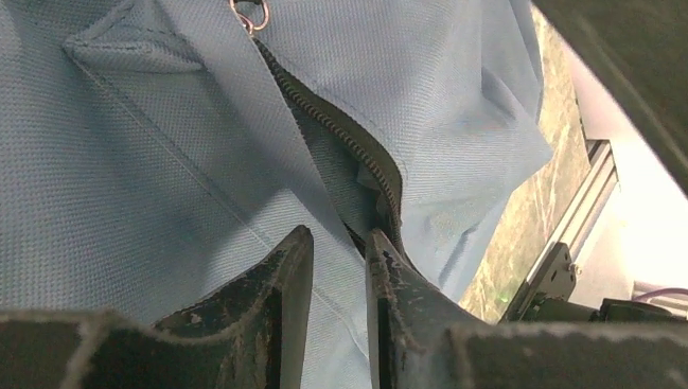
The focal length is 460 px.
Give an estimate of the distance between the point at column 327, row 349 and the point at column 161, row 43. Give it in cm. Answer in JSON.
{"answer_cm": 14.4}
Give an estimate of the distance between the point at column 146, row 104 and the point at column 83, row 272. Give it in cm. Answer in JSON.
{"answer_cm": 4.9}
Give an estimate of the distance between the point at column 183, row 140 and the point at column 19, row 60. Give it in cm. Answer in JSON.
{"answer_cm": 4.6}
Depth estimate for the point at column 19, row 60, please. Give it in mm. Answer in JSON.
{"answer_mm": 106}
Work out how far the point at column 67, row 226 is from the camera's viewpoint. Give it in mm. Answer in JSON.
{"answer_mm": 114}
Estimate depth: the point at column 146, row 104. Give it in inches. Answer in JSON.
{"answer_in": 5.2}
